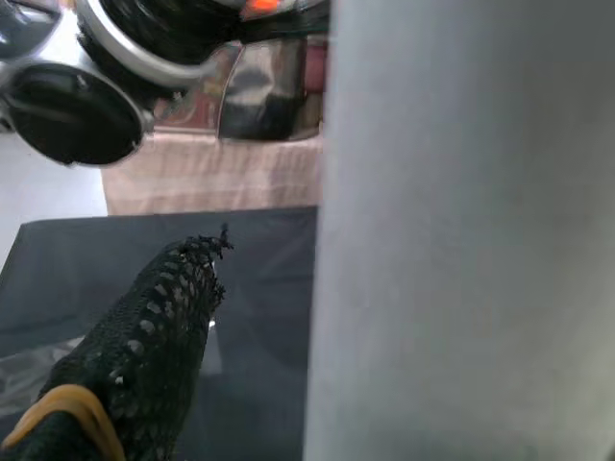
For the spot at (x=297, y=204) versus the spot at (x=8, y=311), the deeper object is the spot at (x=297, y=204).
In camera coordinates, the spot at (x=73, y=60) has a depth of 18 cm.
The depth of the spot at (x=148, y=201) is 75 cm.
